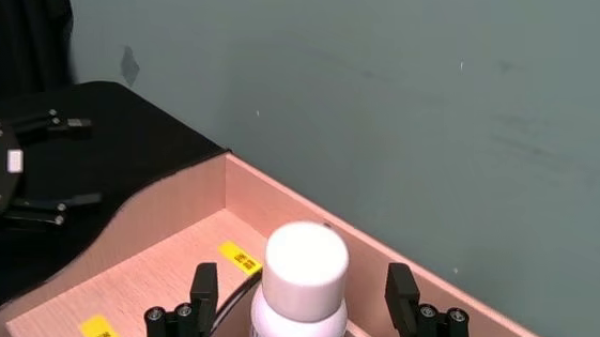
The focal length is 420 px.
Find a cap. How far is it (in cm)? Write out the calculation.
Position in the image: (305, 256)
Endpoints: (298, 320), (311, 222)
Span in the image = sqrt((311 - 298)^2 + (320 - 222)^2) = 99 px
Real span ≈ 4.0 cm
Distance = focal length * real span / span in the image = 420 * 4.0 / 99 = 17.0 cm
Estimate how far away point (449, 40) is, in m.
0.35
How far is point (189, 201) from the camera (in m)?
0.33
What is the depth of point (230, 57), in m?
0.56
